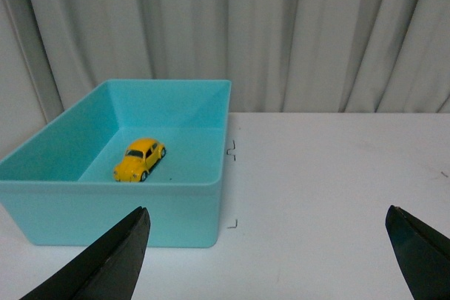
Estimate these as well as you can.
1. Identify whether the toy car located at (139,159) is left or right of the gripper in the image.
left
2. How far to go forward till I'm level with the toy car located at (139,159) (meters)?
0.290
